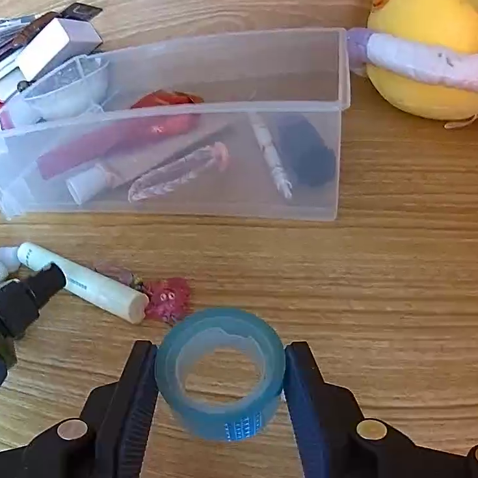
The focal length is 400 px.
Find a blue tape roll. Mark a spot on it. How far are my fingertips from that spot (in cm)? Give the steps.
Where the fingertips would meet: at (220, 366), depth: about 12.9 cm
Blue tape roll: at (212, 330), depth: about 12.3 cm
Forward = object depth - fingertip depth = 12.3 - 12.9 = -0.6 cm
Right of the fingertips: about -0.3 cm
Down from the fingertips: about -1.4 cm
Straight-line distance = sqrt(forward^2 + right^2 + down^2) = sqrt((-0.6)^2 + (-0.3)^2 + (-1.4)^2) = 1.6 cm
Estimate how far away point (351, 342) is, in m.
0.17
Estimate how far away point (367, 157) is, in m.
0.27
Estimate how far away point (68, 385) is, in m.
0.17
